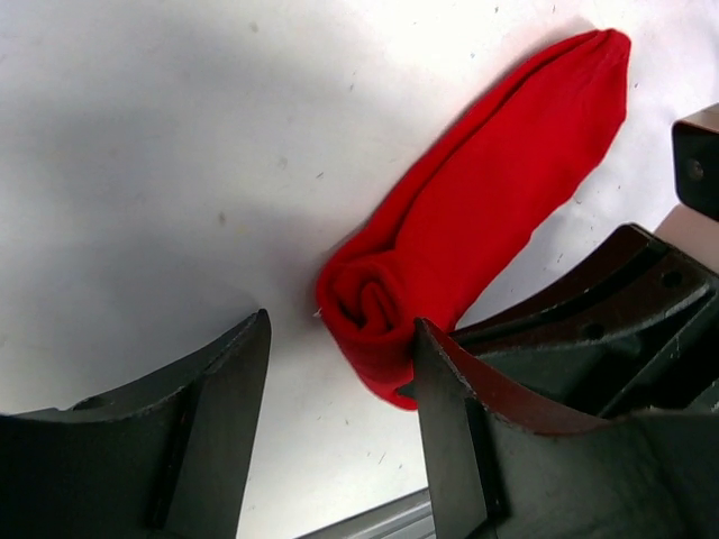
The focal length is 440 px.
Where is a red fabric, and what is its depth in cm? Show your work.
Position in the image: (467, 207)
Endpoints: (351, 362), (599, 32)
Size in the image = √((599 − 351)² + (362 − 32)²) = 413 px
Physical size ≈ 17.5 cm
Distance from the camera = focal length × physical size / size in the image = 440 × 17.5 / 413 = 18.6 cm
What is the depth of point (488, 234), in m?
0.193
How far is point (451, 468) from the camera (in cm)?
8.8
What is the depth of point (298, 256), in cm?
15.1
